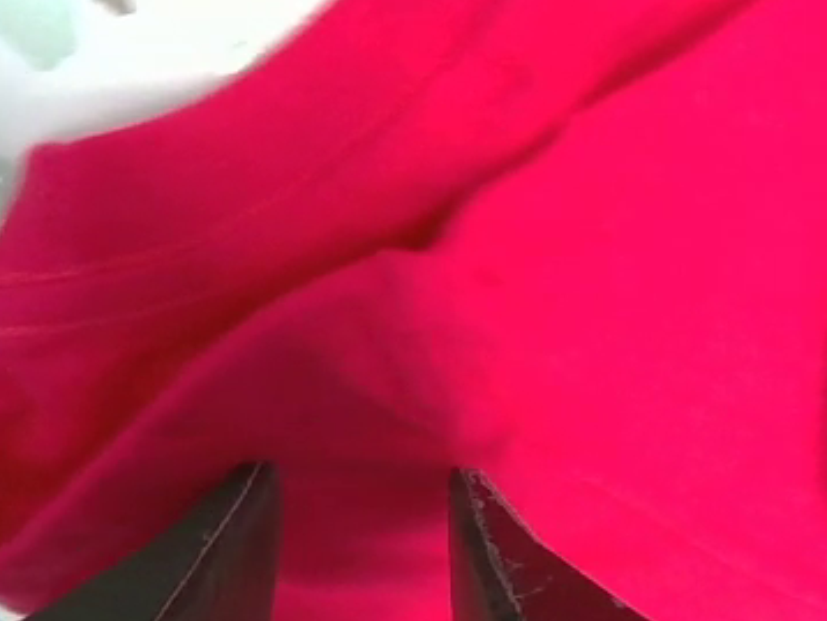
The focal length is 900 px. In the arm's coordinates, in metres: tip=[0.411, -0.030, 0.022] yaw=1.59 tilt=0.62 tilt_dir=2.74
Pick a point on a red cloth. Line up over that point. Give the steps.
Red cloth: pixel (684, 197)
Going straight down, the gripper lands at: (351, 470)
Gap right in the image ≈ 0.062 m
Gap up in the image ≈ 0.045 m
Image right, in the arm's axes = (cos(yaw), sin(yaw)) = (cos(1.59), sin(1.59)) = (-0.019, 1.000)
Image up, in the arm's axes = (-sin(yaw), cos(yaw)) = (-1.000, -0.019)
Move = gap right × image right + gap up × image up = 0.062 × (-0.019, 1.000) + 0.045 × (-1.000, -0.019) = (-0.046, 0.061) m
Target = tip + move = (0.411, -0.030) + (-0.046, 0.061) = (0.365, 0.031) m
Distance to move = √((-0.046)² + 0.061²) = 0.076 m
Already lined up (within 0.02 m)? 0.076 ≥ 0.02, so no
